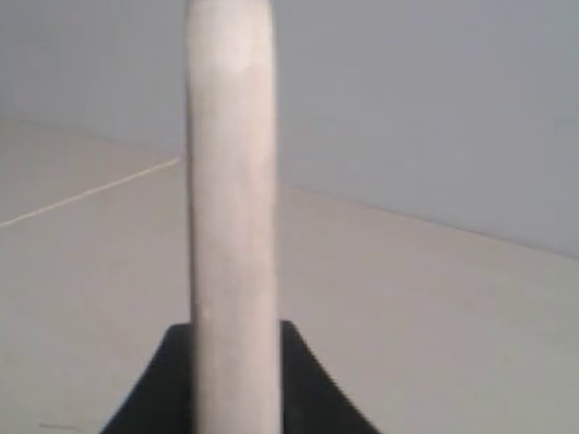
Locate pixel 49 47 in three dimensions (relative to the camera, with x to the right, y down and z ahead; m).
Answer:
(-0.366, -0.258, 1.043)

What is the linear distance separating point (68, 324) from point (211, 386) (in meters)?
0.47

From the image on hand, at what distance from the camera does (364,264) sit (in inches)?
22.28

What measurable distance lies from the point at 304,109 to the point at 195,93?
62.2 cm

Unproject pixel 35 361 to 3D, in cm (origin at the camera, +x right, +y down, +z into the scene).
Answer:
(-17.5, 10.0, 48.1)

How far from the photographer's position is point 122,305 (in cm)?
54.2

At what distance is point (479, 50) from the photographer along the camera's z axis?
539 millimetres

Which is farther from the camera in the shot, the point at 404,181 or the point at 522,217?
the point at 404,181

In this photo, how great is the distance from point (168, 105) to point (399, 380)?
539 mm

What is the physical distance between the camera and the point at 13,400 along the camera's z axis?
44.1cm

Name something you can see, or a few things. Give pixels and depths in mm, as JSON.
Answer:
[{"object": "handle", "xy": [234, 208], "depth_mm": 79}]

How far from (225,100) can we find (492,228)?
0.54m

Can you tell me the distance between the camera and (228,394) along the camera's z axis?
0.08 metres

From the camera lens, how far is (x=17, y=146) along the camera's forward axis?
1.03 m

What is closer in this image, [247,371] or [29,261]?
[247,371]

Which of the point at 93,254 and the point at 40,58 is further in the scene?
the point at 40,58

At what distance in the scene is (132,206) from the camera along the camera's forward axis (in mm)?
738

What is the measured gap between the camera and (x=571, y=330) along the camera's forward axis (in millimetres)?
458
